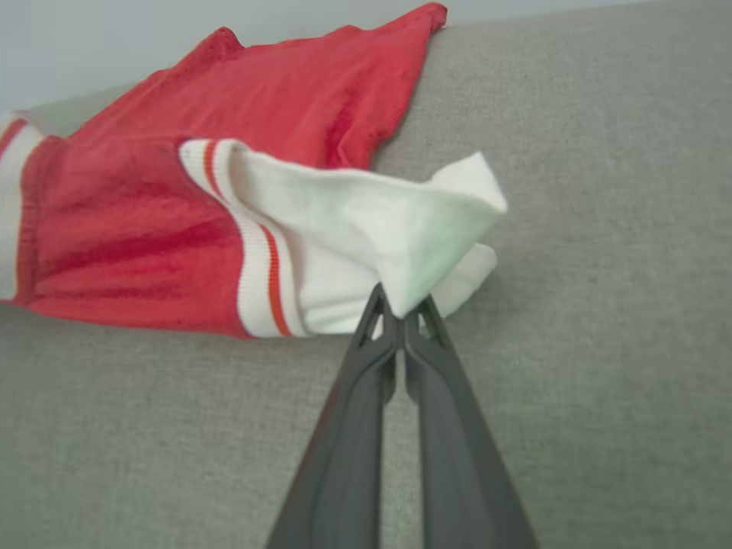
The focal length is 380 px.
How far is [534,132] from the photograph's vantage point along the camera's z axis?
0.691 ft

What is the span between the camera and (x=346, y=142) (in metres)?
0.240

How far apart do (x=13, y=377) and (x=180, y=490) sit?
0.134m

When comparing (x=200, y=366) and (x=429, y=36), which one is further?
(x=429, y=36)

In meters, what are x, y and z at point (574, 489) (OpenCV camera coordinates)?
(0.073, 0.076, 0.124)

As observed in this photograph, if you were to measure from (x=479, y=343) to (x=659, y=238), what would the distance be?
0.099 metres

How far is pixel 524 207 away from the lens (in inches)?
7.24

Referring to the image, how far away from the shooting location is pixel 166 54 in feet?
1.811

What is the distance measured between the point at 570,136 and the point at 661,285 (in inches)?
3.93

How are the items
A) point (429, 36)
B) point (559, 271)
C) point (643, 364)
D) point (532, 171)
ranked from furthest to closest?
1. point (429, 36)
2. point (532, 171)
3. point (559, 271)
4. point (643, 364)

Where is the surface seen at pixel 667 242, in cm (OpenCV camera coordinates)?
(13.8, -1.5, 15.7)

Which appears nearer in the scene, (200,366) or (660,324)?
(660,324)

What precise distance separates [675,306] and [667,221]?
0.045 m

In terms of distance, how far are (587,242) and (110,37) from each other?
2.250 feet

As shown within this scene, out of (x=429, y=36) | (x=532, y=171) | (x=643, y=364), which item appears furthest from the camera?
(x=429, y=36)

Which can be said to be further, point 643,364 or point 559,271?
point 559,271

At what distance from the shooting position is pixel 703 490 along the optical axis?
0.373 feet

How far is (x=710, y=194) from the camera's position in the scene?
0.164 metres

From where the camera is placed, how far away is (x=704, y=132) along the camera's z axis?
0.605ft

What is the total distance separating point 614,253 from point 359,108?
18.7 centimetres

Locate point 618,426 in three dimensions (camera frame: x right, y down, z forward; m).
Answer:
(0.093, 0.056, 0.129)

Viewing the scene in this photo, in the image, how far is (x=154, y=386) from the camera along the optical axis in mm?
186

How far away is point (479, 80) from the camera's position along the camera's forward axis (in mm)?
251
